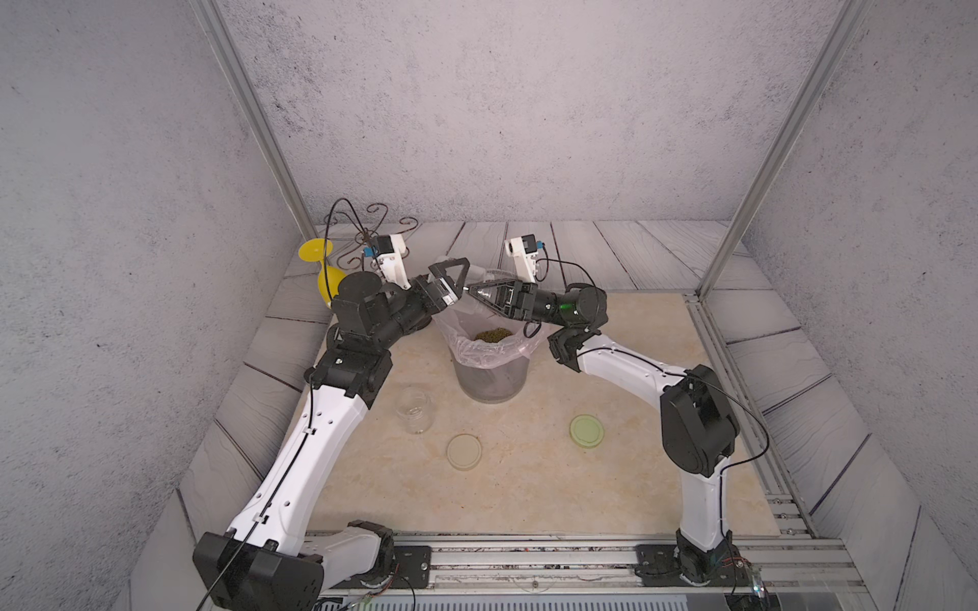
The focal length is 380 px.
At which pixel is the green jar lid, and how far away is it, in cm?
(585, 429), 92.6 cm
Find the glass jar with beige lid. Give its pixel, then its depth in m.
(416, 415), 0.867 m
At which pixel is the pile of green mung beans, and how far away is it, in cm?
(499, 333), 102.8 cm
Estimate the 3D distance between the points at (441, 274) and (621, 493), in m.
0.627
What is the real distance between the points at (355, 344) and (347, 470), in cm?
49.2
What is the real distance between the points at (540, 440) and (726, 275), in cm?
77.1
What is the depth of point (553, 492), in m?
0.843
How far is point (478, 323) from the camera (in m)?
0.980
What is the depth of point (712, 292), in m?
1.235
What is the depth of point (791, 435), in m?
0.906
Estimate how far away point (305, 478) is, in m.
0.420
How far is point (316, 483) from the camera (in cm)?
43.5
